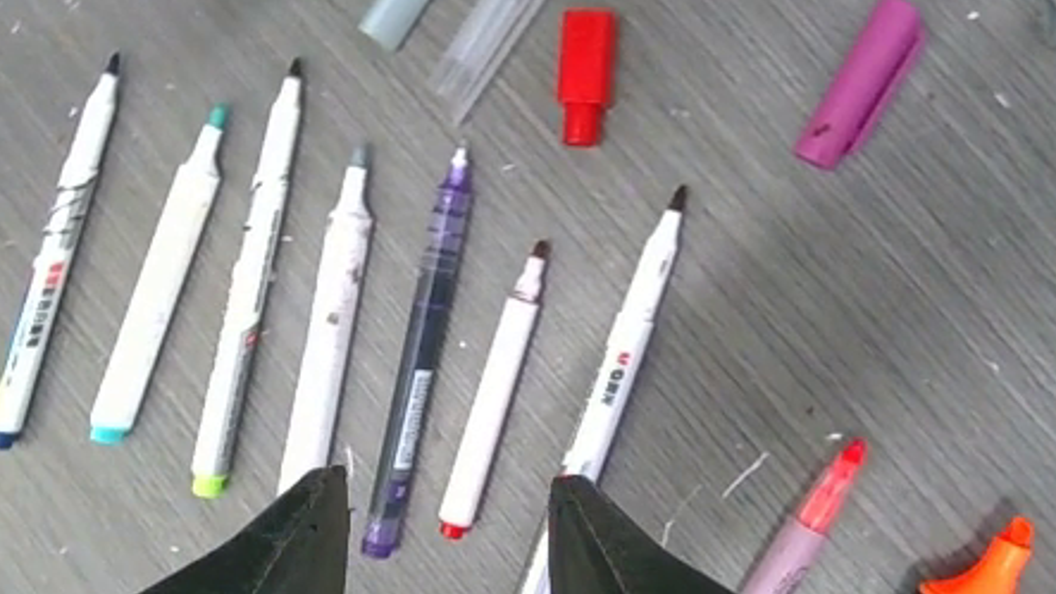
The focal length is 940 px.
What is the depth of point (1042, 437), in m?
0.229
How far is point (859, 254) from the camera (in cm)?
23.7
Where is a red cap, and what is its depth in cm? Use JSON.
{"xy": [585, 60], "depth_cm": 24.1}
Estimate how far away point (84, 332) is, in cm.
30.6
